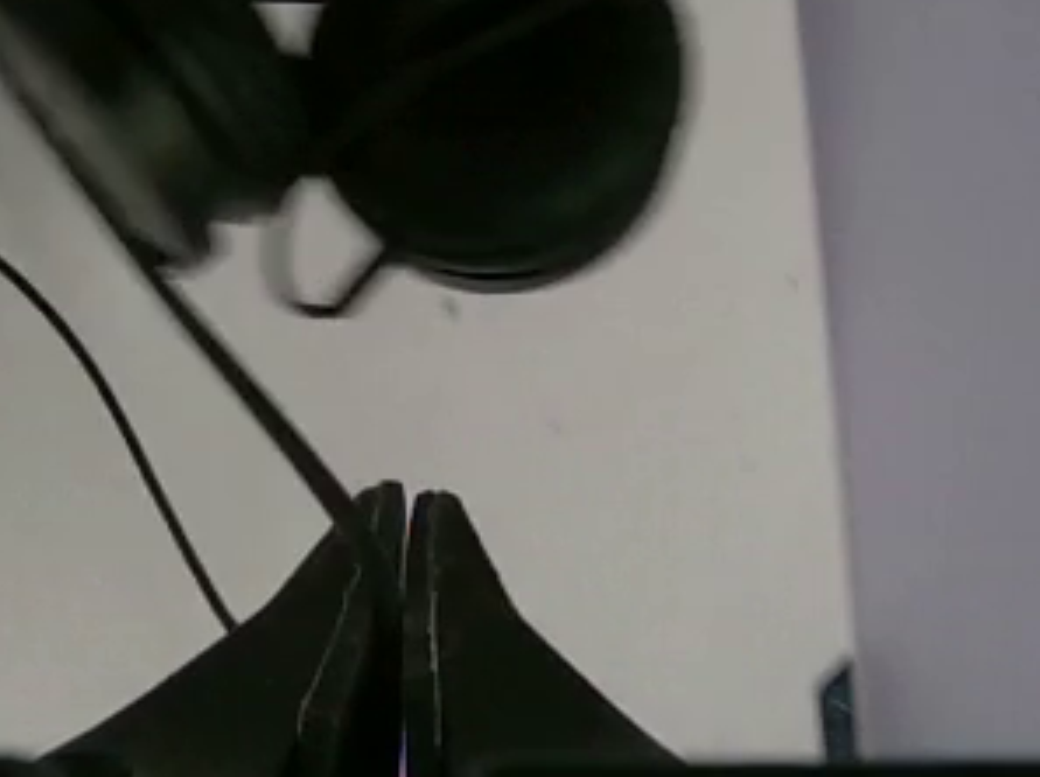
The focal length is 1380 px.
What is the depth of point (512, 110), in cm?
22.6
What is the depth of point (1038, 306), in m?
0.56
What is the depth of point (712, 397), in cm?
57.1
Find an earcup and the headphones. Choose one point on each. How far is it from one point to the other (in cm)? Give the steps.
Earcup: at (498, 166), depth ≈ 22.8 cm
Headphones: at (488, 85), depth ≈ 22.6 cm
Gap in the image plane ≈ 1.3 cm
Depth gap = 22.8 − 22.6 = 0.2 cm
Total distance = √(gap in the image plane² + depth gap²) = √(1.3² + 0.2²) = 1.3 cm
